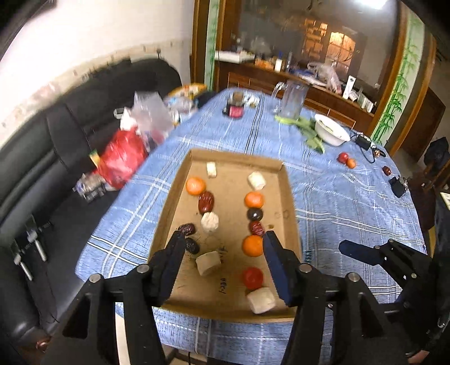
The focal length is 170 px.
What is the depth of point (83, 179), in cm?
68.4
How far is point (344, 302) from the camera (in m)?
0.047
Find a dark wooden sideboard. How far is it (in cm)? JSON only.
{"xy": [244, 75], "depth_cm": 104.3}
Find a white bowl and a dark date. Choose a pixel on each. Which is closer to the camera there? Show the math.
White bowl: pixel (327, 128), depth ~ 49.8 cm
Dark date: pixel (207, 198), depth ~ 28.2 cm
Depths: 28.2 < 49.8
Closer: dark date
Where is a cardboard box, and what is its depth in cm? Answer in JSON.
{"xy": [216, 295], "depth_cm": 20.4}
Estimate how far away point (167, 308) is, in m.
0.161
